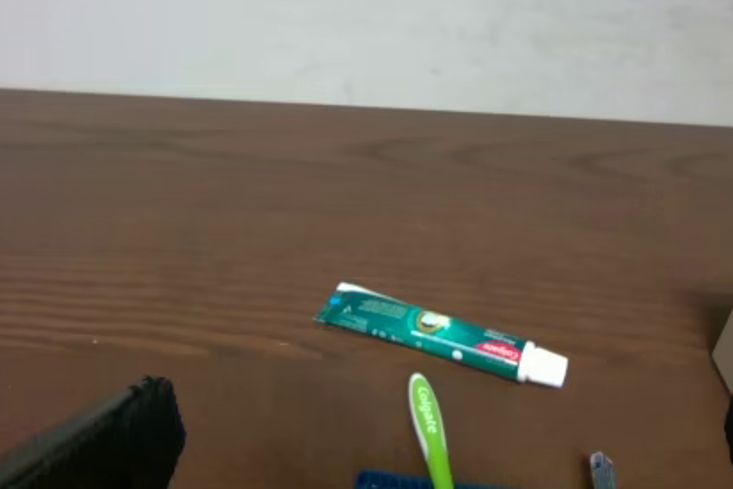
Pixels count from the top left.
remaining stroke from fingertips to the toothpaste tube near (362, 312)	200 millimeters
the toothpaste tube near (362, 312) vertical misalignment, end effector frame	down 133 millimeters
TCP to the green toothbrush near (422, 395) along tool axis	139 millimeters
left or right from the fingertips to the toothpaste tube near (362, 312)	left
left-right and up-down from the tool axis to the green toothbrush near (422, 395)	left 8 millimeters, down 137 millimeters
